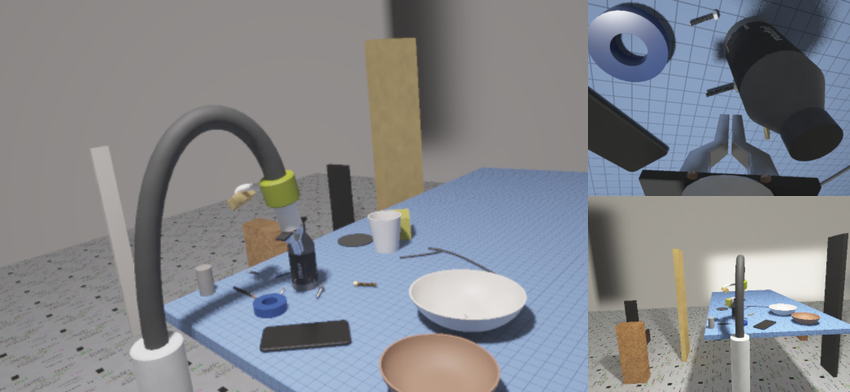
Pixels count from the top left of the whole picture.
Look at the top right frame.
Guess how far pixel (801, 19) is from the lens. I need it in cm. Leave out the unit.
20.5
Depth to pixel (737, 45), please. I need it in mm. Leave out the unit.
169
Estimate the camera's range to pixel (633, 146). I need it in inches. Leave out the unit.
10.8
